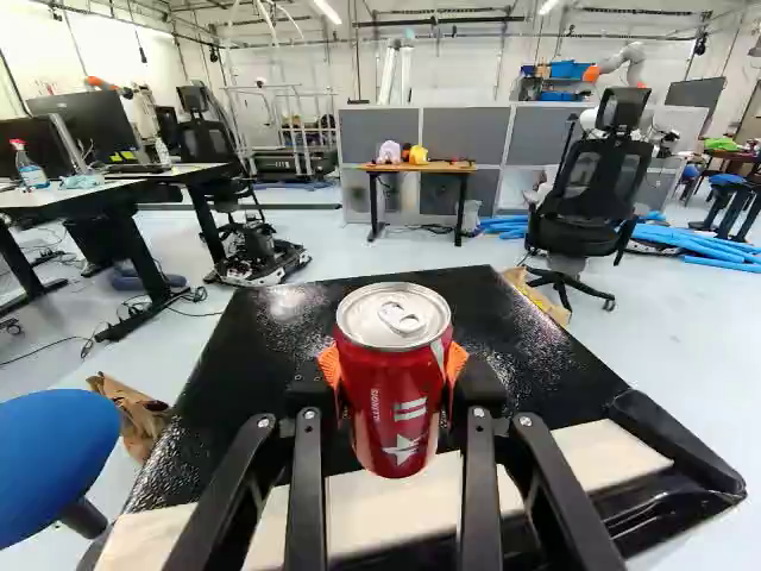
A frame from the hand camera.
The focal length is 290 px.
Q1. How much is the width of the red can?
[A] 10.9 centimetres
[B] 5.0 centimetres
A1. B

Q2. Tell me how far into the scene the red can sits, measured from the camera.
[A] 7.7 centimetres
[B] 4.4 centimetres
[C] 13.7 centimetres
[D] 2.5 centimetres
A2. C

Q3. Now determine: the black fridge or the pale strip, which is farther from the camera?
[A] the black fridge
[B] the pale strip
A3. A

